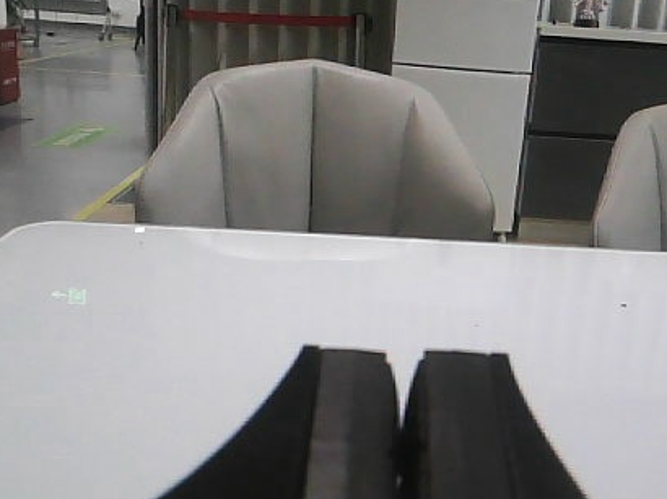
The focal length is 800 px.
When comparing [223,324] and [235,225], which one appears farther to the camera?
[235,225]

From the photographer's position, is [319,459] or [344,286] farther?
[344,286]

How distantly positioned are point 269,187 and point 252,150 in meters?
0.058

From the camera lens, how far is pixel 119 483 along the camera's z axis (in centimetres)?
45.8

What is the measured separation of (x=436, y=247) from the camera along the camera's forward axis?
900 mm

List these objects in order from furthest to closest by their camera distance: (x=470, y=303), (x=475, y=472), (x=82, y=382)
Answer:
(x=470, y=303)
(x=82, y=382)
(x=475, y=472)

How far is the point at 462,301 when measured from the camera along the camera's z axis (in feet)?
2.441

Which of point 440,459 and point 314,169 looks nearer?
point 440,459

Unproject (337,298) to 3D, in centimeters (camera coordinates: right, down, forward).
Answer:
(0.4, 4.5, 73.9)

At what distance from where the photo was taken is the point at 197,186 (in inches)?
43.30

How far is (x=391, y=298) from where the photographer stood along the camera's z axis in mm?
745

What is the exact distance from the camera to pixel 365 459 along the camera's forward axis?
0.293 ft

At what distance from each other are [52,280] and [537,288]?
1.503 ft

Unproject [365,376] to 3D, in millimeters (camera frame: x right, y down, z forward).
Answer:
(4, 17, 107)

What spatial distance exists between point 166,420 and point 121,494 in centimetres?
7.9

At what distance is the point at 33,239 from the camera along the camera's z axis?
0.863m

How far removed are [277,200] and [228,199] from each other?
73 millimetres

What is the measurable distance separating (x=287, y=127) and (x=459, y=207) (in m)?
0.282

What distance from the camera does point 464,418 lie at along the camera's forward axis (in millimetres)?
94

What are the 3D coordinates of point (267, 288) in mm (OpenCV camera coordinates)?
(-61, 36, 754)

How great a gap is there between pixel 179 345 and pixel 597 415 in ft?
1.037

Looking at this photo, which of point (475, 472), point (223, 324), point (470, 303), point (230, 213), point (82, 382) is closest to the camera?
point (475, 472)

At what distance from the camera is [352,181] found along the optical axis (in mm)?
1180
